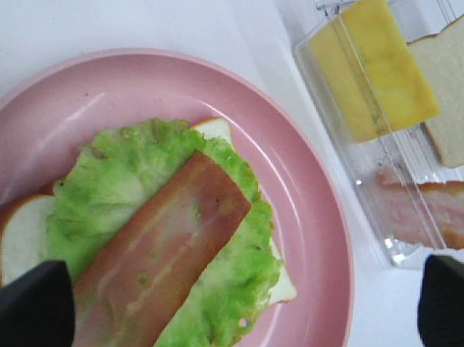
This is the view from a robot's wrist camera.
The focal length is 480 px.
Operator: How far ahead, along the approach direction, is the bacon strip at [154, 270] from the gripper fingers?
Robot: Projected onto the approach axis, the distance from the fingertips to the bacon strip at [154, 270] comes to 0.081 m.
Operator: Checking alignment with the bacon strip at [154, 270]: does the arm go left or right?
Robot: Relative to the end effector, the bacon strip at [154, 270] falls on the left.
